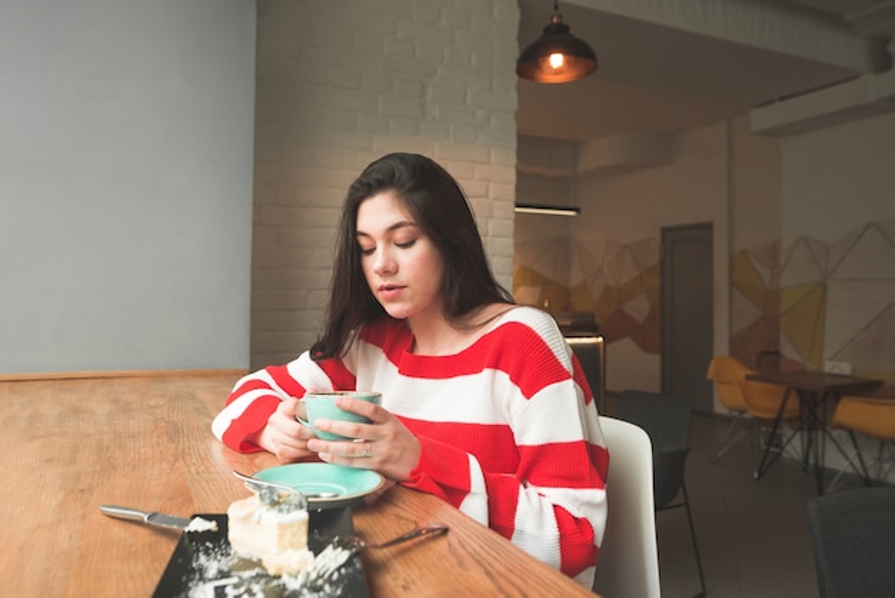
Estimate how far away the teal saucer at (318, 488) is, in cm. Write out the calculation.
Edges: (252, 479), (384, 479)
True size across the view ~ 17.2 cm
Size in pixels = 384 - 252 = 132 px
Focal length ~ 680 px
Depth = focal length * true size / size in pixels = 680 * 17.2 / 132 = 88.6 cm
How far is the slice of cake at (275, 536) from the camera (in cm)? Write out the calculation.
Edges: (270, 486), (270, 574)
True size across the view ~ 8.1 cm
Size in pixels = 574 - 486 = 88 px
Depth = focal length * true size / size in pixels = 680 * 8.1 / 88 = 62.6 cm
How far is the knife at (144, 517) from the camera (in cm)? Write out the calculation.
Edges: (98, 509), (188, 525)
True size across the view ~ 10.2 cm
Size in pixels = sqrt((188 - 98)**2 + (525 - 509)**2) = 91 px
Depth = focal length * true size / size in pixels = 680 * 10.2 / 91 = 76.2 cm
